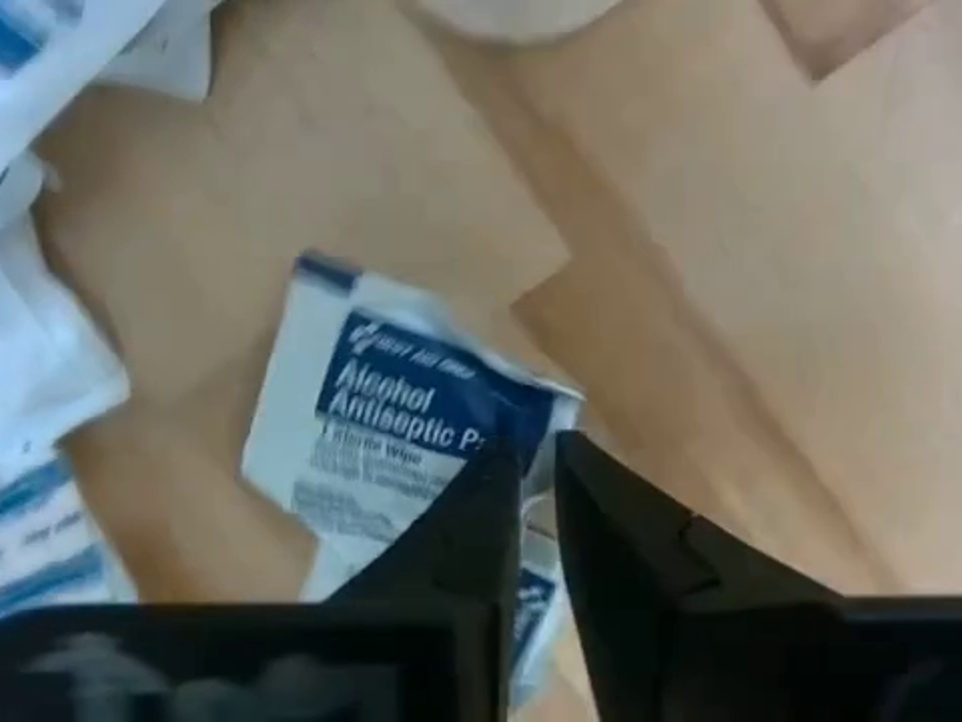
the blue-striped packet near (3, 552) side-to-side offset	left 3.7 in
